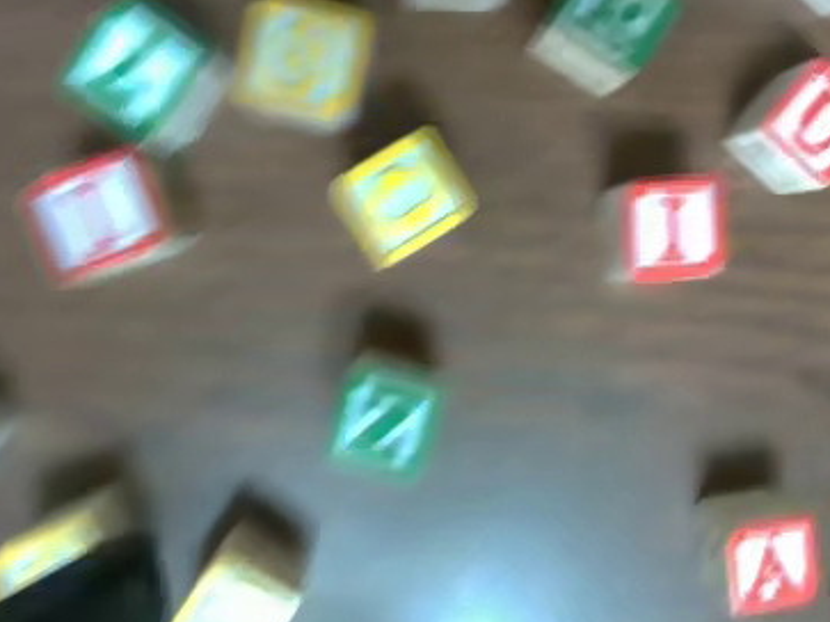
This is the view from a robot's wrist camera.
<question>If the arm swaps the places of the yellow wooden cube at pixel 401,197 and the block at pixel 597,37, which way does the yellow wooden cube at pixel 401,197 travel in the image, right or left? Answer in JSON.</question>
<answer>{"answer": "right"}</answer>
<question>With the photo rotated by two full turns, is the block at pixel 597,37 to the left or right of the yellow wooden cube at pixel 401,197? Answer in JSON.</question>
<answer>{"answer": "right"}</answer>
